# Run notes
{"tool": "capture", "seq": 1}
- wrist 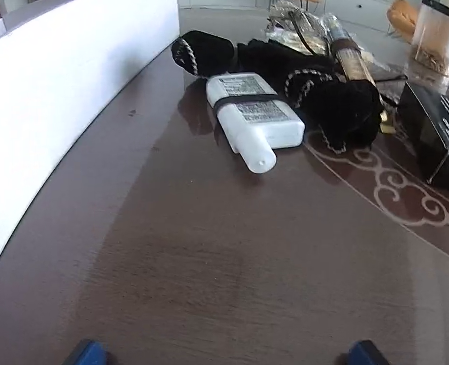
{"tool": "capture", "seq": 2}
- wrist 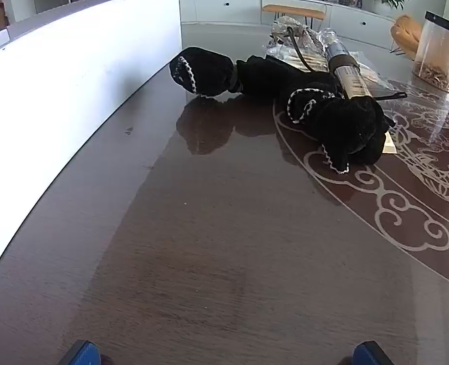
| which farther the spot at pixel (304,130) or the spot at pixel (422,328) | spot at pixel (304,130) |
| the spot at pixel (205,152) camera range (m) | 0.21 |
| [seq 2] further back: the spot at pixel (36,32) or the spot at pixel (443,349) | spot at pixel (36,32) |
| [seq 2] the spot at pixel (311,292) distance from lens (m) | 0.13 |
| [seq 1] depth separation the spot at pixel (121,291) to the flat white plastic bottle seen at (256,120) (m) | 0.06 |
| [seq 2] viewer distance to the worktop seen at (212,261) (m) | 0.14 |
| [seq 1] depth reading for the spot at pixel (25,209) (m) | 0.17 |
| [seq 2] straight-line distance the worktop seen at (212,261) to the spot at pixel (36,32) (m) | 0.19 |
